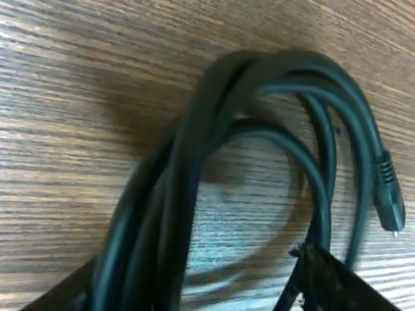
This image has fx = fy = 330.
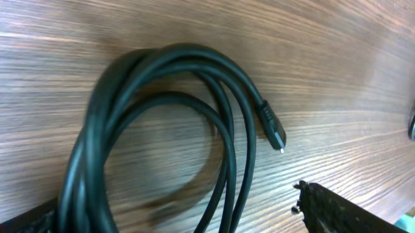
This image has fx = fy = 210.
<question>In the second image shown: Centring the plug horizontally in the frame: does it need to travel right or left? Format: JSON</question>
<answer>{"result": "left"}</answer>
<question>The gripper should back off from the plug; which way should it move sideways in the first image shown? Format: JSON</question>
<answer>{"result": "left"}</answer>
